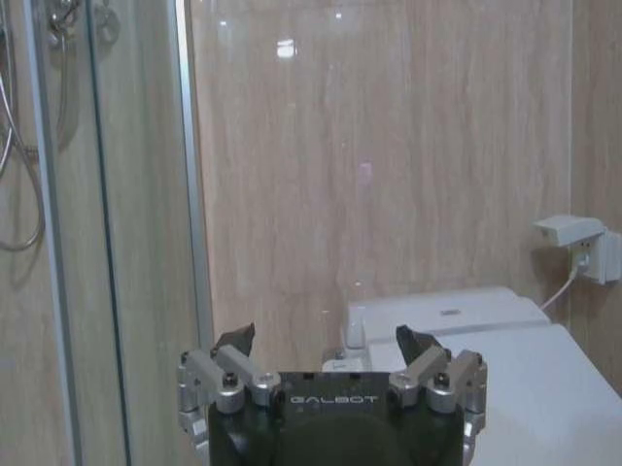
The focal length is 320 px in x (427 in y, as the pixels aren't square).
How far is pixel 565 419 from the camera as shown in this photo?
0.429m

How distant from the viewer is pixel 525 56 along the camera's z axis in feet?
2.750

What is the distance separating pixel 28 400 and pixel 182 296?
472 millimetres

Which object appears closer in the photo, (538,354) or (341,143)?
(538,354)

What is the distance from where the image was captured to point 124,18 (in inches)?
25.66

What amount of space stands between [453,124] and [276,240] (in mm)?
531

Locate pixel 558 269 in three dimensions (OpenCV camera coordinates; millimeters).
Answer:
(678, 64, 850)

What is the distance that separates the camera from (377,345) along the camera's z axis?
57.7 centimetres

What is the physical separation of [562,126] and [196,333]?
1064mm

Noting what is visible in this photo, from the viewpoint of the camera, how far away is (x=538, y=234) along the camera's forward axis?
0.854 meters

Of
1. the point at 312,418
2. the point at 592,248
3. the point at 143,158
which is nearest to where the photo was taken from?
the point at 312,418

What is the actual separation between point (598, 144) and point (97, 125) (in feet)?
3.536

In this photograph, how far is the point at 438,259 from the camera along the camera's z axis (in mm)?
857

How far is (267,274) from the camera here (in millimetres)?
848

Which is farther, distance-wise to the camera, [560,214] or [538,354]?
[560,214]

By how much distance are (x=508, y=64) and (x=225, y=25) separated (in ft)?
2.509

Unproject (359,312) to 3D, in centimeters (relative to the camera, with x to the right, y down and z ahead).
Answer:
(10.6, 12.5, 70.8)

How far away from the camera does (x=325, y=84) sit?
0.833 m

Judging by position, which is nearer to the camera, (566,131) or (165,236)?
(165,236)

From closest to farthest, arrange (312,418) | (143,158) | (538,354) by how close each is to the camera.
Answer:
(312,418) < (538,354) < (143,158)

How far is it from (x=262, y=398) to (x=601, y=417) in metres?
0.531

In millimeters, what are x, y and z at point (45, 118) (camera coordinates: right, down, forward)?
(-344, -116, 405)

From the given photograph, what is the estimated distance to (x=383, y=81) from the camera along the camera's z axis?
832 millimetres
